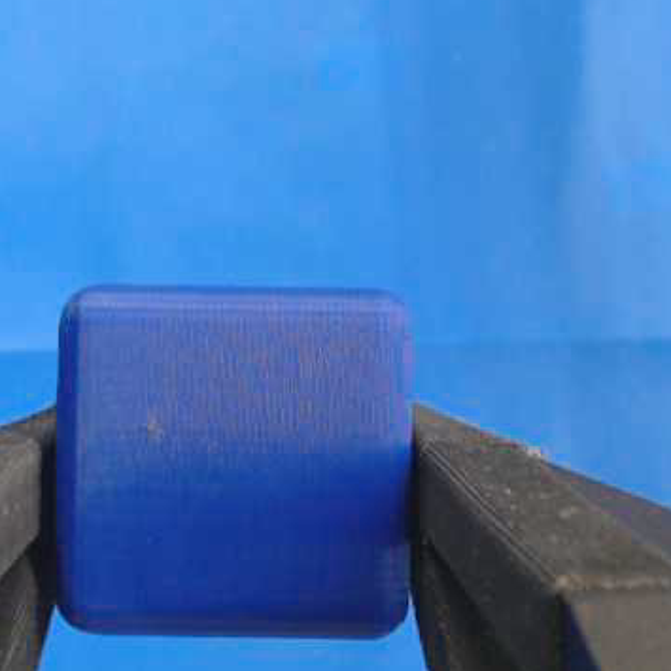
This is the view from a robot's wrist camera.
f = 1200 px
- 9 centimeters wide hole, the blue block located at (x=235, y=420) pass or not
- Yes.
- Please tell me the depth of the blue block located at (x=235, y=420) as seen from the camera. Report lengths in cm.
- The blue block located at (x=235, y=420) sits about 14.4 centimeters away.
